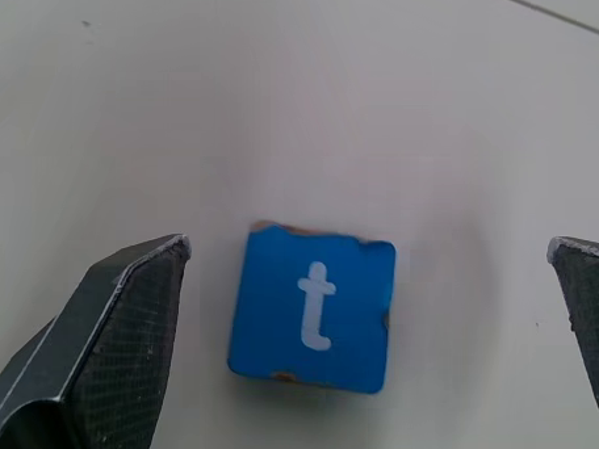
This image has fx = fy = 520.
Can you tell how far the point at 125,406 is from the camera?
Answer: 6.8 centimetres
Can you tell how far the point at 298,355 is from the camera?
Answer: 9.8 centimetres
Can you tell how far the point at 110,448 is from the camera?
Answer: 6.4 centimetres
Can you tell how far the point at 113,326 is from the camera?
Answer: 6.6 centimetres
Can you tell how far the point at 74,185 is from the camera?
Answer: 10.5 centimetres
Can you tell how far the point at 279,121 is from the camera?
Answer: 12.1 centimetres
